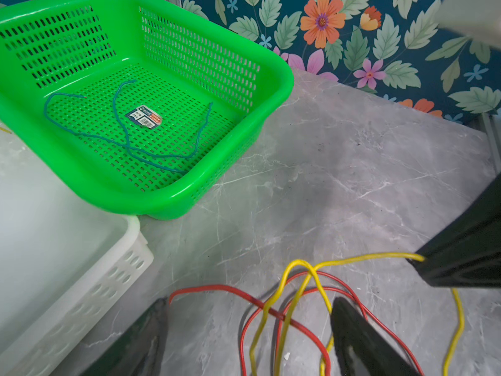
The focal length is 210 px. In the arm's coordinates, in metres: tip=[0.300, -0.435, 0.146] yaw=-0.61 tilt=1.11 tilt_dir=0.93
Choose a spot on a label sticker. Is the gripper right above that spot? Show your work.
Label sticker: pixel (142, 115)
Spot straight below the gripper: (246, 333)
Error right in the picture: about -0.171 m
Error up in the picture: about 0.273 m
Picture right, in the arm's axes = (cos(yaw), sin(yaw)) = (cos(-0.61), sin(-0.61)) = (0.820, -0.573)
Picture up, in the arm's axes = (-sin(yaw), cos(yaw)) = (0.573, 0.820)
Move = error right * picture right + error up * picture up = -0.171 * (0.820, -0.573) + 0.273 * (0.573, 0.820) = (0.016, 0.322) m
New position = tip + move = (0.300, -0.435) + (0.016, 0.322) = (0.316, -0.113) m
Distance to move = sqrt(0.016^2 + 0.322^2) = 0.322 m
Lined up (within 0.02 m)? 0.322 >= 0.02, so no
